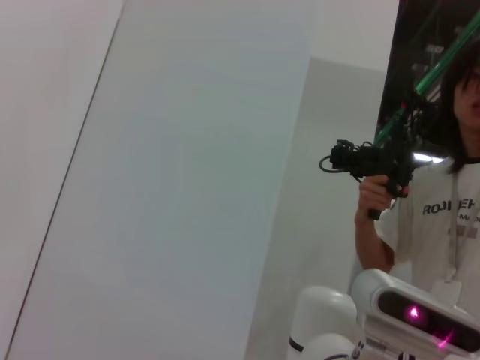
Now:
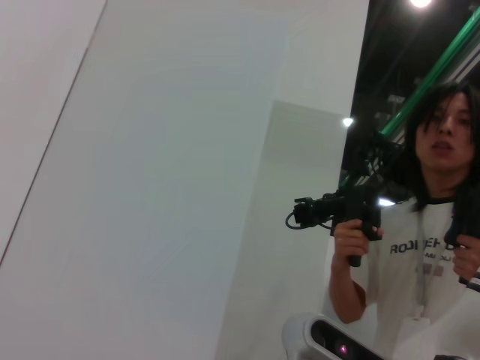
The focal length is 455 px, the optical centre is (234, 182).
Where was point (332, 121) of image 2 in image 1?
[369, 77]
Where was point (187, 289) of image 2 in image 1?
[224, 260]
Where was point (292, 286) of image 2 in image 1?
[325, 248]
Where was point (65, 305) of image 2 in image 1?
[109, 276]
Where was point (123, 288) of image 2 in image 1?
[162, 260]
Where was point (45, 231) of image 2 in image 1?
[86, 206]
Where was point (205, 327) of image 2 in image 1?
[242, 296]
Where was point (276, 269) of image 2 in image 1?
[309, 232]
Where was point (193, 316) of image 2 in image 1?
[230, 286]
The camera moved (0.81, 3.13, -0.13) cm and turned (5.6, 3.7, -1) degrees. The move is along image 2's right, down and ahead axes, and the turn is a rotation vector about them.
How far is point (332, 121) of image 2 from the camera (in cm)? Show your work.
In image 1: (369, 77)
Lens distortion: small
Corrected for the turn = (369, 77) rotated by (-5.6, -3.7, 1) degrees = (337, 126)
Parallax in x = 337 − 332 = 5 px, too small to triangulate
Estimated depth ≈ 198.2 cm
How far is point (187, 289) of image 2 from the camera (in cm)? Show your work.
In image 1: (224, 260)
Lens distortion: small
Corrected for the turn = (224, 260) rotated by (-5.6, -3.7, 1) degrees = (192, 307)
Parallax in y = 307 − 289 = 18 px
Pixels from centre = 307 − 182 = 125 px
Depth = (focal length × move down − pixels from centre × move ahead) / parallax = (455 × 3.13 − 125 × (-0.13)) / 18 = (1424.15 − (-16.25)) / 18 = 1440.4 / 18 = 80.0 cm
